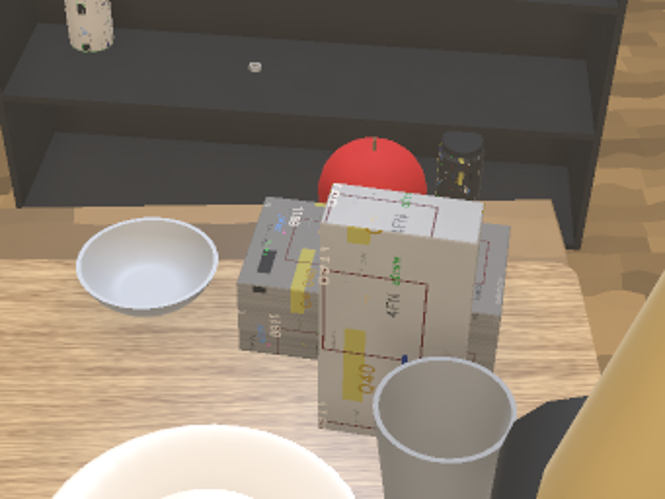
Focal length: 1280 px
Input: What distance is the spot at pixel x=609, y=41 from the camera at?
Output: ~69.6 in.
Input: Say the depth of the box located at x=389, y=293.
Output: ~28.2 in.
Input: Give me the direct distance from the box located at x=389, y=293 to the spot at pixel x=591, y=466.
Output: ~8.9 in.
Input: Compared with the spot at pixel x=121, y=301, is the spot at pixel x=513, y=112 farther from the camera?
Output: Yes.
Input: distance from the spot at pixel x=121, y=301 to the spot at pixel x=406, y=59?
Output: ~46.5 in.
